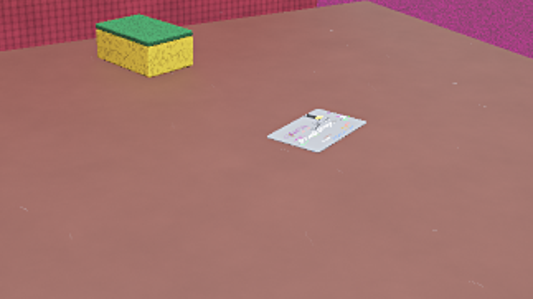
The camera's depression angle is 24°.
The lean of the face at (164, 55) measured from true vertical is 0°.
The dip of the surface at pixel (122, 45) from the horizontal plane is 89°.
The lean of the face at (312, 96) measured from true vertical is 90°.
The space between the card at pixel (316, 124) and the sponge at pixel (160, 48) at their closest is 179 mm.
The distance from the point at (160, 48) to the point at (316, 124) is 207 mm.
